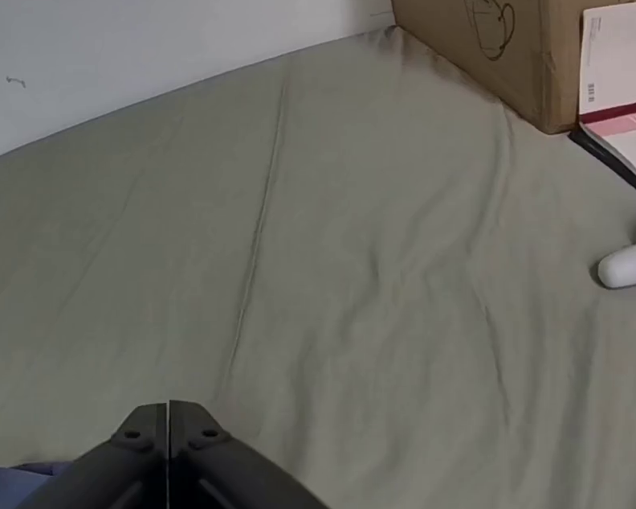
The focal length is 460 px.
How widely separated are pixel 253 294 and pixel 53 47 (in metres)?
0.854

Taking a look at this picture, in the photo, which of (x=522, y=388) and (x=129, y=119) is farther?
(x=129, y=119)

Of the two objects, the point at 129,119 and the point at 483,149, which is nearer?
the point at 483,149

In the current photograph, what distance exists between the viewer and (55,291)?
1.617 feet

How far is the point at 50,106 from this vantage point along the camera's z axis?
0.941 meters

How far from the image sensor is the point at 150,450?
8.2 centimetres

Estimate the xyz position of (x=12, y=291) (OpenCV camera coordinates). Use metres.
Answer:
(-0.398, 0.057, 0.506)

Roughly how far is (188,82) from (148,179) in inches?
17.82

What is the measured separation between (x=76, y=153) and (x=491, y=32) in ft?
2.630

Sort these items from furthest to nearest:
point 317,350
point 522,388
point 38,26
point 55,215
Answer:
point 38,26, point 55,215, point 317,350, point 522,388

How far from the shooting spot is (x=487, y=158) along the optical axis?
0.545 meters

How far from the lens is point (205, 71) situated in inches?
39.06

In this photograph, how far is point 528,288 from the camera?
39.4 cm

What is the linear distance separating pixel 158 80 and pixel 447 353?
0.916m

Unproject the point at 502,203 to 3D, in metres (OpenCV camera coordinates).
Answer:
(0.203, -0.050, 0.480)

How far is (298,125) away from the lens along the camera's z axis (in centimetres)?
69.6

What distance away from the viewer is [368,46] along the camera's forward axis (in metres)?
0.917

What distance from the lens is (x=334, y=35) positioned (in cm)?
101.1

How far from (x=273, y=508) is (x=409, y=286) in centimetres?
36.0

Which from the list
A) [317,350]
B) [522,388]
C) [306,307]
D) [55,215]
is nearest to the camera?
[522,388]

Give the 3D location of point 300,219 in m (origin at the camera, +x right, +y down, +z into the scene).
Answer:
(-0.019, -0.040, 0.518)

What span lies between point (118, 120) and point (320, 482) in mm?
880

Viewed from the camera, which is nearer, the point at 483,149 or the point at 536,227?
the point at 536,227
